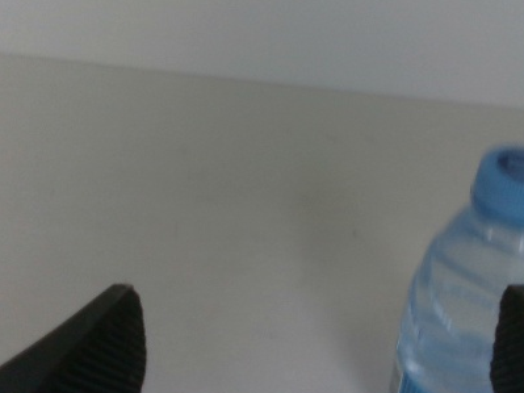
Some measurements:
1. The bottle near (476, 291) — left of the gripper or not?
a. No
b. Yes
a. No
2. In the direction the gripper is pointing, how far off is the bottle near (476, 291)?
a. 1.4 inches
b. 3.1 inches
b. 3.1 inches
